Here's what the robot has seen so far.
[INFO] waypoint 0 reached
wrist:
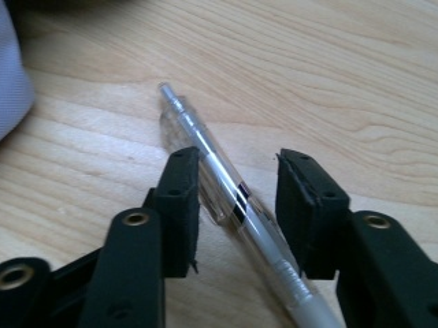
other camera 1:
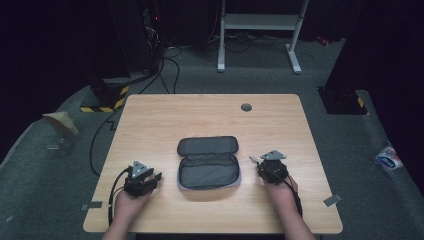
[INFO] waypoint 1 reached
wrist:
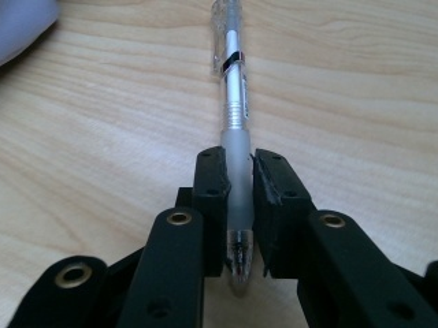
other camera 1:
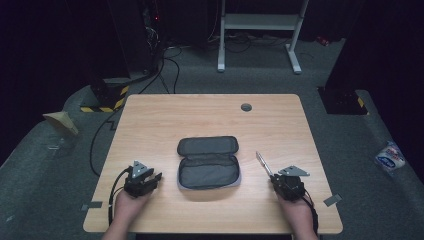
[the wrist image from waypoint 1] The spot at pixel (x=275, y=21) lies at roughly 15.9 centimetres from the camera.
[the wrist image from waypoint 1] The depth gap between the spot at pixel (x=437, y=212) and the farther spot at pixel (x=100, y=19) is 4.3 centimetres.
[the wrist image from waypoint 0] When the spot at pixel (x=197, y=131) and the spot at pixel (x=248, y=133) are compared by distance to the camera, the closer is the spot at pixel (x=197, y=131).
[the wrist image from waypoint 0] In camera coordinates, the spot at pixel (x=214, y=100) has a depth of 13.2 centimetres.
